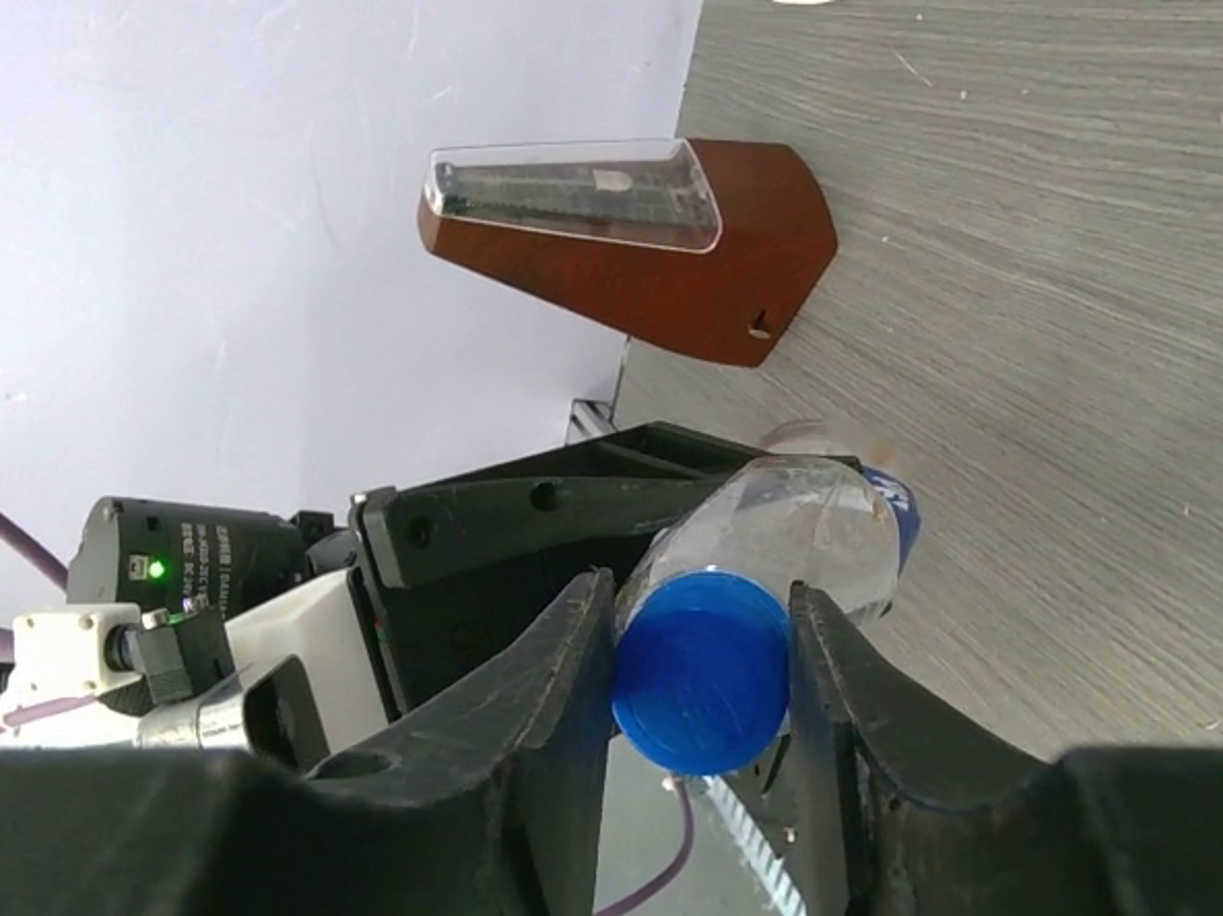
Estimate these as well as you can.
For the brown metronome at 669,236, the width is 0.096 m.
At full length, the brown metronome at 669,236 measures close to 0.204 m.
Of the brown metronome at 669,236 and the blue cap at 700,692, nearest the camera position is the blue cap.
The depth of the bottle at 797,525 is 0.207 m.
